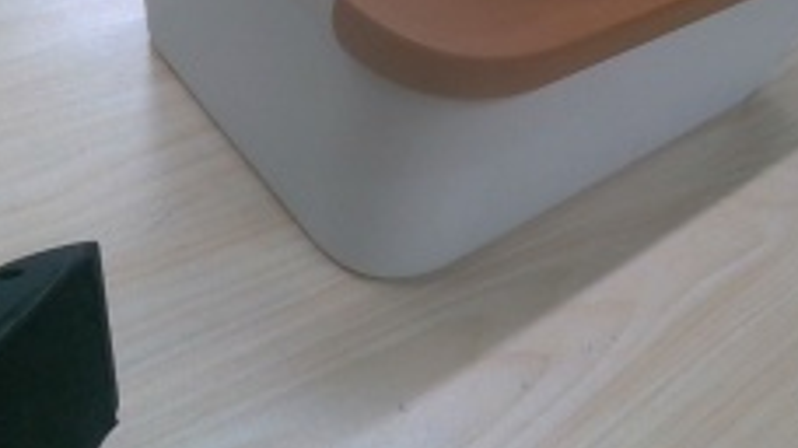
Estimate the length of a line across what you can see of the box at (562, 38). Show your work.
Actual span ≈ 25.2 cm
Endpoints: (152, 38), (792, 38)
Span in the image = 792 - 152 = 640 px
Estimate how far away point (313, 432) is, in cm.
20.6
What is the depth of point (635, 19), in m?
0.18
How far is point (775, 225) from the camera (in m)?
0.29
